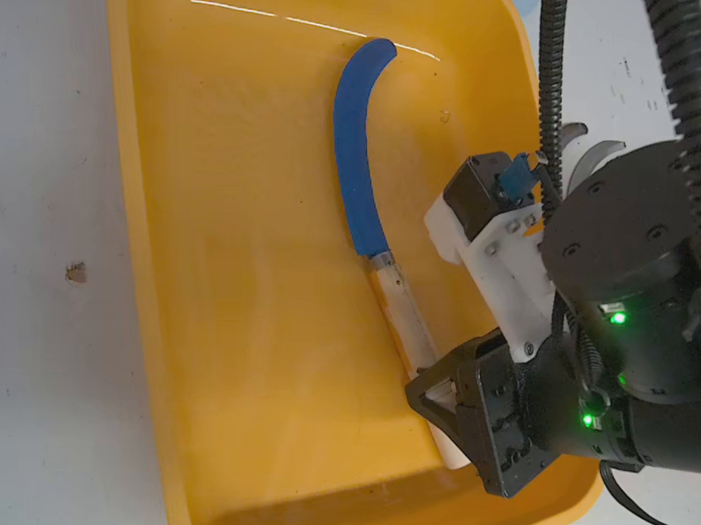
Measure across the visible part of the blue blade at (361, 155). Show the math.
Real size ≈ 14.6 cm
Opposite edges: (357, 253), (366, 42)
Size in pixels = √((366 - 357)² + (253 - 42)²) = 211 px
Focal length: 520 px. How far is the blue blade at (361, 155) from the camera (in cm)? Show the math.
Distance = focal length · real size / size in pixels = 520 · 14.6 / 211 = 36.0 cm
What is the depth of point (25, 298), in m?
0.255
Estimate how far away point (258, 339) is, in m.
0.303
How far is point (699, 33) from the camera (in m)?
0.095
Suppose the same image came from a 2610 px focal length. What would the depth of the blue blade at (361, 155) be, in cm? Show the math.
Distance = focal length · real size / size in pixels = 2610 · 14.6 / 211 = 180.6 cm
